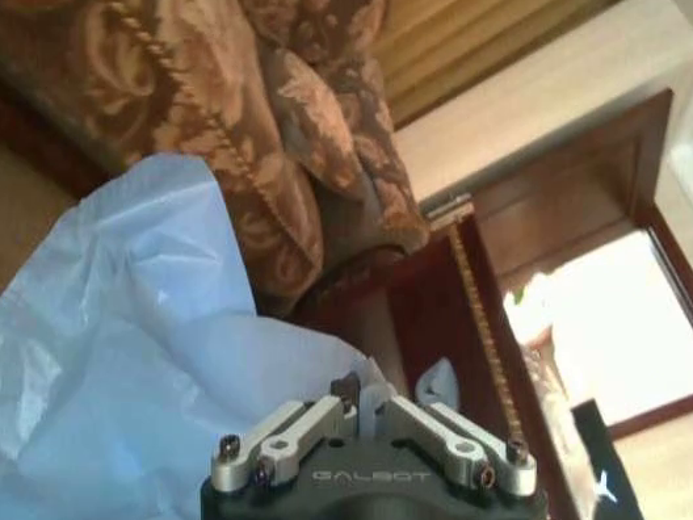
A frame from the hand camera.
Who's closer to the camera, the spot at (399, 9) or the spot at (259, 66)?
the spot at (259, 66)
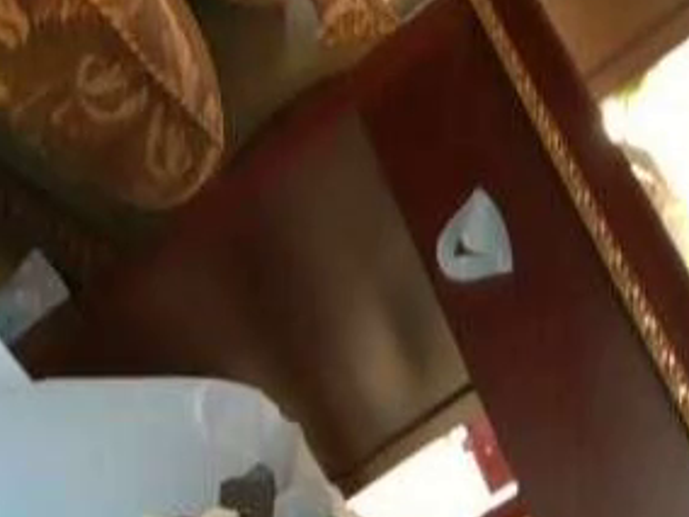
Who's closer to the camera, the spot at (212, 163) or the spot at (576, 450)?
the spot at (576, 450)
